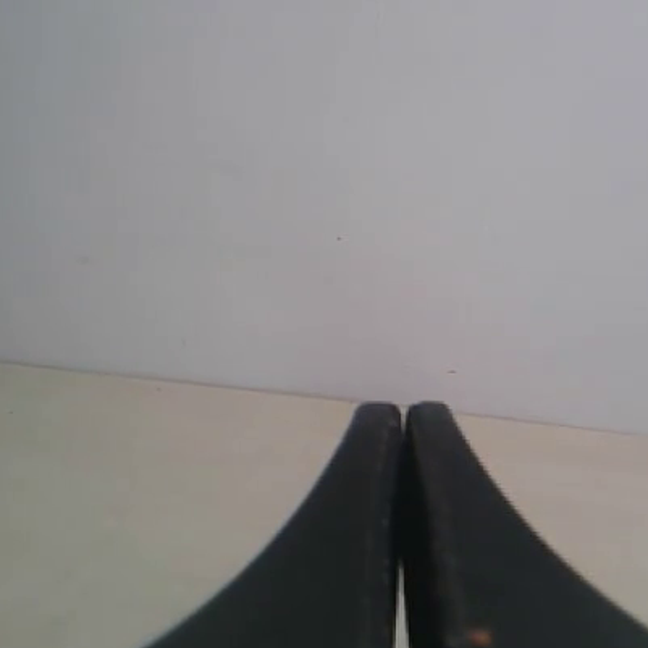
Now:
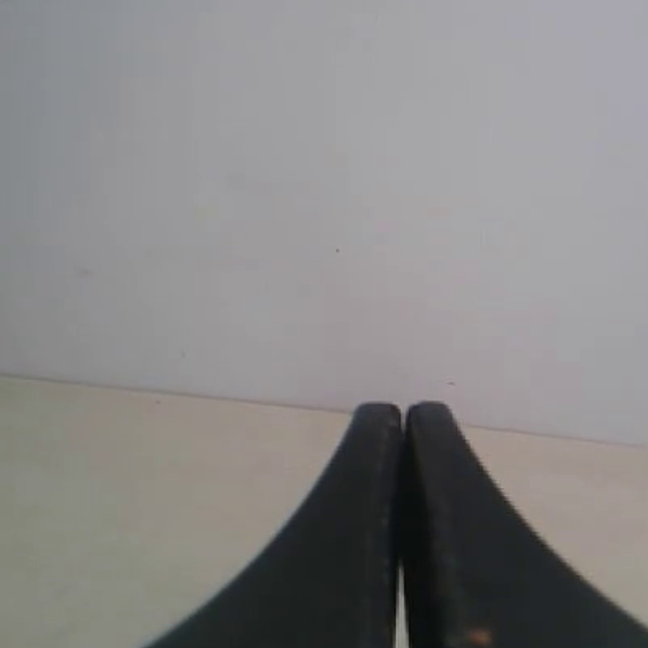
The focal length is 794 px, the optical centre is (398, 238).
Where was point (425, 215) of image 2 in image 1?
[425, 204]
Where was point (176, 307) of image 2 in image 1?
[175, 295]
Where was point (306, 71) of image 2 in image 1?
[305, 59]
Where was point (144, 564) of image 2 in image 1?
[143, 551]
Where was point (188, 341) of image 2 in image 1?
[186, 329]
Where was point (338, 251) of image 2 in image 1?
[337, 239]
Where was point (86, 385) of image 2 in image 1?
[84, 373]
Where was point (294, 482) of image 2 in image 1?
[293, 470]
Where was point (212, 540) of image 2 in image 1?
[211, 527]
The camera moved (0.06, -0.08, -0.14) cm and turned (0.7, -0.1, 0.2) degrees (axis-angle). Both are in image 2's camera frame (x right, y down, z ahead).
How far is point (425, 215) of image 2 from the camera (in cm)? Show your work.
Same point in image 1: (425, 204)
Lens distortion: small
With the camera's turn undone = (425, 204) rotated by (-0.7, 0.1, -0.2) degrees = (426, 214)
Disparity in x = 426 - 425 = 1 px, too small to triangulate
Estimated depth ≈ 60.0 cm
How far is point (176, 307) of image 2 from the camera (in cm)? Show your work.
Same point in image 1: (175, 295)
Lens distortion: small
With the camera's turn undone = (175, 295) rotated by (-0.7, 0.1, -0.2) degrees = (176, 306)
Disparity in y = 306 - 307 = -1 px, too small to triangulate
Estimated depth ≈ 70.1 cm
